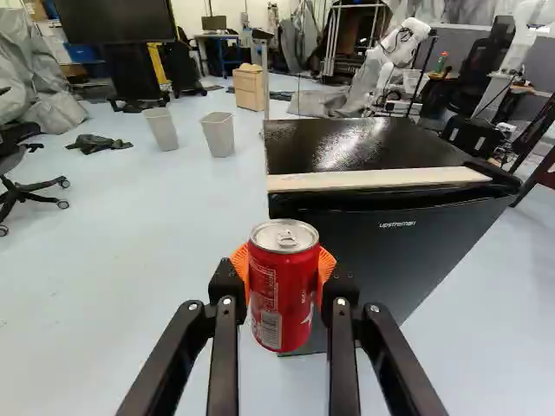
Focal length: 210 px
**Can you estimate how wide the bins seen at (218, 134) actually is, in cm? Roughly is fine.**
27 centimetres

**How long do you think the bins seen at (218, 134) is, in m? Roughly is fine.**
0.44 metres

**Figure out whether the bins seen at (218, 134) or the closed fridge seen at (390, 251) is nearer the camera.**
The closed fridge

